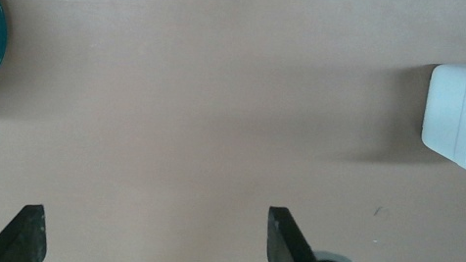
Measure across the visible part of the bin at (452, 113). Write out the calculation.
Physical size ≈ 14.4 cm
Edges: (455, 65), (455, 162)
Apparent size = 162 − 65 = 97 px
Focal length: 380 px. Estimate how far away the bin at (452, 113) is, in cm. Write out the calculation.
Distance = focal length × physical size ÷ apparent size = 380 × 14.4 ÷ 97 = 56.4 cm
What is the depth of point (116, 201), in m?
0.67
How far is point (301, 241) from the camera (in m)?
0.12
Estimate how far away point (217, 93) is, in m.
0.63
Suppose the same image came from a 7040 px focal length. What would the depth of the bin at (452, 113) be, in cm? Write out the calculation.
Distance = focal length × physical size ÷ apparent size = 7040 × 14.4 ÷ 97 = 1045.1 cm
